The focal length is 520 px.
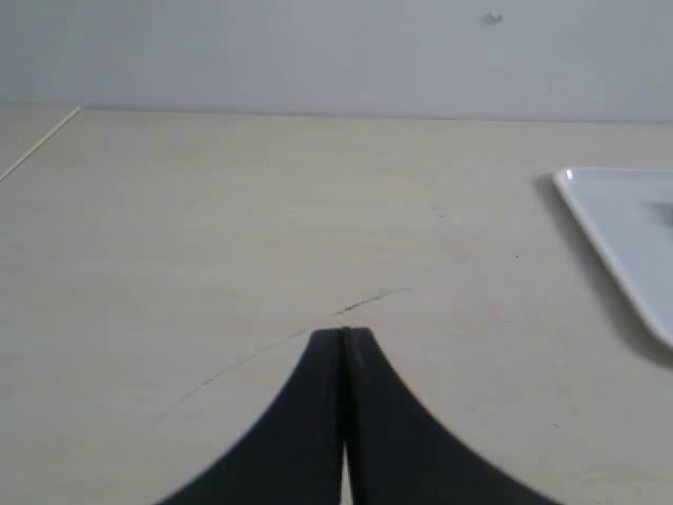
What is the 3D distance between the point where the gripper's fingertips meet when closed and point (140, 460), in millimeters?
208

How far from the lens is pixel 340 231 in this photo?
45.2cm

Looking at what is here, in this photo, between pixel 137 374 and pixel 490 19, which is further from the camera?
pixel 490 19

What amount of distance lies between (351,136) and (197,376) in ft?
1.225

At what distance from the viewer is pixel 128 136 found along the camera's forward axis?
0.604 metres

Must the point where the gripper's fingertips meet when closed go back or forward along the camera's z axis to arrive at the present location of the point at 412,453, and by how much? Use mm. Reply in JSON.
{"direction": "back", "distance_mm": 51}

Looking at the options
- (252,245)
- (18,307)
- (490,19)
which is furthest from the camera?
(490,19)

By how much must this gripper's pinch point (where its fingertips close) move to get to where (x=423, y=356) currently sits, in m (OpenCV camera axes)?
(0.056, 0.051, 0.218)

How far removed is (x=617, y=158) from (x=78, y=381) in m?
0.567

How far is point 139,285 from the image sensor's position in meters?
0.388

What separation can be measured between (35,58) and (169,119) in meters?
0.172

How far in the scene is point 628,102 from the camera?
65.3 centimetres

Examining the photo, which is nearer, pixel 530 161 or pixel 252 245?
pixel 252 245

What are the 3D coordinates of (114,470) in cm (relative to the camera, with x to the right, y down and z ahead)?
(-11.4, 12.5, 27.0)

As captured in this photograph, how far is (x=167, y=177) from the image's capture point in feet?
1.725

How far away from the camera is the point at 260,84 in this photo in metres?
0.645

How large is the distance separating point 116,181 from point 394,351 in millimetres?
335

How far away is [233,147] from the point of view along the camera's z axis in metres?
0.584

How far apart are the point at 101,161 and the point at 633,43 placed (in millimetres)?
614

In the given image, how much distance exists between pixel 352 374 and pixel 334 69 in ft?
1.911

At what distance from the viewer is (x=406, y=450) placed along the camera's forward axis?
7.0 cm

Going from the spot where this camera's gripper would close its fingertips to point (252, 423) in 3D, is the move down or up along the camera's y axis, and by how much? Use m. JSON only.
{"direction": "down", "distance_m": 0.078}

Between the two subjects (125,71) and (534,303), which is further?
(125,71)

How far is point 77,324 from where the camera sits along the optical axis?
354 mm

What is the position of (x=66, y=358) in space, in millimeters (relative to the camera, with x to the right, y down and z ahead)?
(-169, 82, 330)

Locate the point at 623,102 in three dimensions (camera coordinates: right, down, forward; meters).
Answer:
(0.360, -0.158, 0.653)

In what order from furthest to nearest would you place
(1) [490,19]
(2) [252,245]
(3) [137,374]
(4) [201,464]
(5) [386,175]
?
1. (1) [490,19]
2. (5) [386,175]
3. (2) [252,245]
4. (3) [137,374]
5. (4) [201,464]
